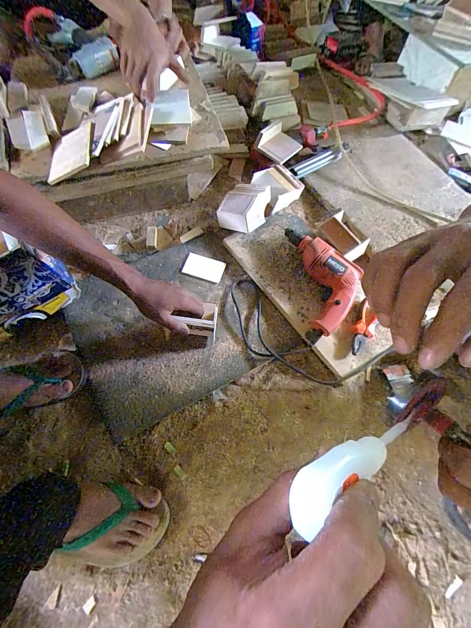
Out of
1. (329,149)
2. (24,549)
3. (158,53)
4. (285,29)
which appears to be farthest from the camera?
(285,29)

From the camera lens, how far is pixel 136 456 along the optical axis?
0.544m

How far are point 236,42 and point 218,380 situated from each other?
1217 mm

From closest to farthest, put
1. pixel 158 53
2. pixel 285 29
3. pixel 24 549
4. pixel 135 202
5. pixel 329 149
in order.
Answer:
pixel 24 549 < pixel 158 53 < pixel 135 202 < pixel 329 149 < pixel 285 29

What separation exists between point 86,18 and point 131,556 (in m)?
1.207

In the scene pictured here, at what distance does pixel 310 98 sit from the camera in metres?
1.008

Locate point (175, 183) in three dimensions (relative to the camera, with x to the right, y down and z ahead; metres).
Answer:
(-0.148, -0.325, 0.728)

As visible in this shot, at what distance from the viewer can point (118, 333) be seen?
2.044 feet

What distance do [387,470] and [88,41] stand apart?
1241mm

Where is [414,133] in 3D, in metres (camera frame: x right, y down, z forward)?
(0.578, -0.581, 0.945)

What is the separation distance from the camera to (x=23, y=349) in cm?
59.1

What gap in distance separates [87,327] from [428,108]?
1.137m

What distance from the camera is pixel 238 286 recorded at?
2.258 ft

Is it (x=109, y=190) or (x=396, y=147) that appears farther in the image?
(x=396, y=147)

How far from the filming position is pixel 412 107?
88.7 centimetres

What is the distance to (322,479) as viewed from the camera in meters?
0.126

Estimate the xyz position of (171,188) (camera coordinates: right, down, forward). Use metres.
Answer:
(-0.163, -0.318, 0.743)

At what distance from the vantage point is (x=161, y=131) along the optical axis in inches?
24.91

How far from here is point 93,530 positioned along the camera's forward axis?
47.0cm

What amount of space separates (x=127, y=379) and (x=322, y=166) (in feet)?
2.546

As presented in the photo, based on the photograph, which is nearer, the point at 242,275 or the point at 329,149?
the point at 242,275

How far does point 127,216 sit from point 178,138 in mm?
245

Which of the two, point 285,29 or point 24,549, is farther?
point 285,29
